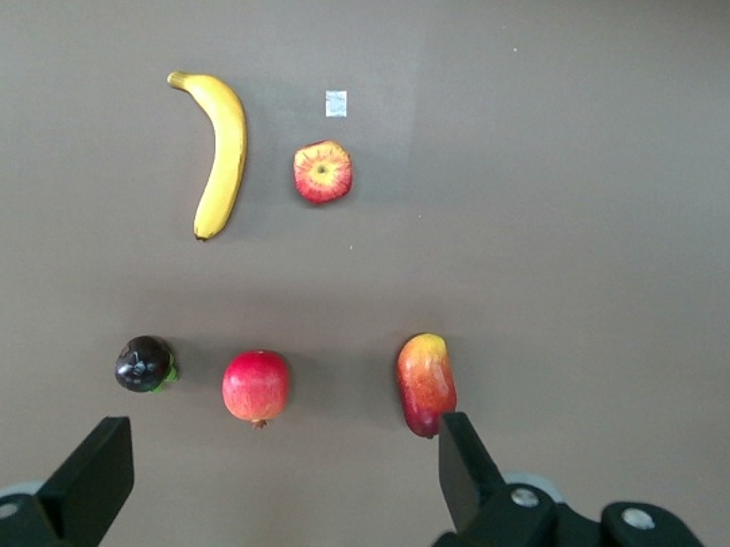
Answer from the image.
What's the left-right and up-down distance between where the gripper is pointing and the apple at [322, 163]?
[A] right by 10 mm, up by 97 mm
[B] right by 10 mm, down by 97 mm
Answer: A
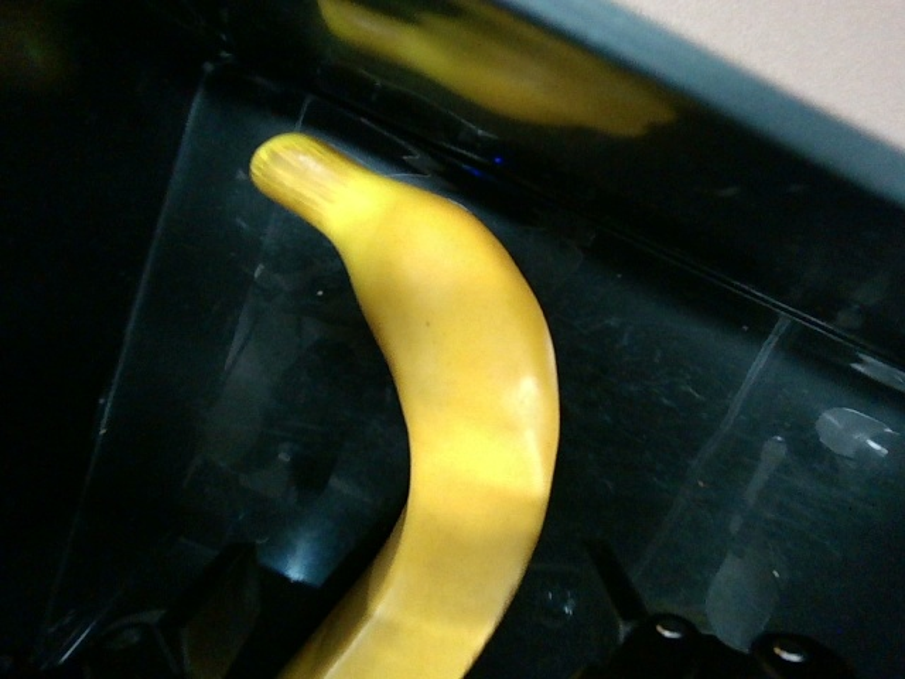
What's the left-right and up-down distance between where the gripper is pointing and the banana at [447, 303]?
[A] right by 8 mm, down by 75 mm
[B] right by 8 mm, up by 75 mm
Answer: B
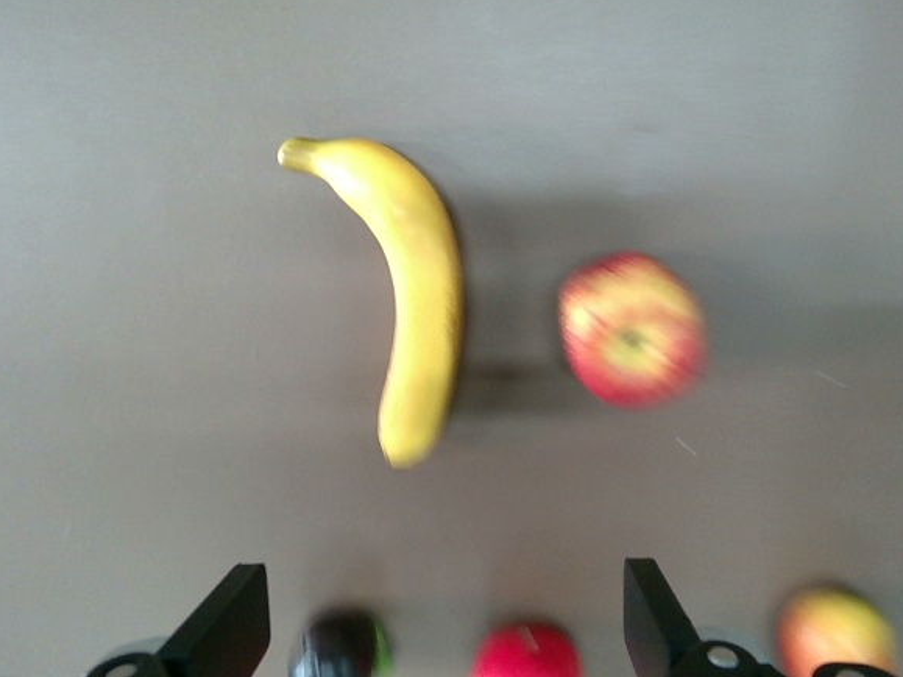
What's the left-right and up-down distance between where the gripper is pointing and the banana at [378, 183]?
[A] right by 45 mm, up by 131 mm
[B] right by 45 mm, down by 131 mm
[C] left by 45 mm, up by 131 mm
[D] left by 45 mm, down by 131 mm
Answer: C
